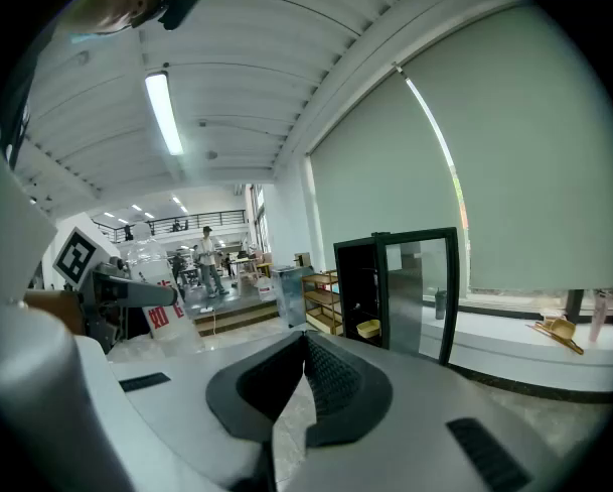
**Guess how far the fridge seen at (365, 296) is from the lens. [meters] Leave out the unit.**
1.02

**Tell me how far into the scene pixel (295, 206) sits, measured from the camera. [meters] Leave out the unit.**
2.70

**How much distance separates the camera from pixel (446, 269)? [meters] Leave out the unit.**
0.58

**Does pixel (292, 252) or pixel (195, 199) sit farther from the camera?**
pixel (195, 199)

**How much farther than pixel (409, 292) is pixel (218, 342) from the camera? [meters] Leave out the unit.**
1.12

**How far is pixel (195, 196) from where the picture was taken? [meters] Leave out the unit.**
4.93

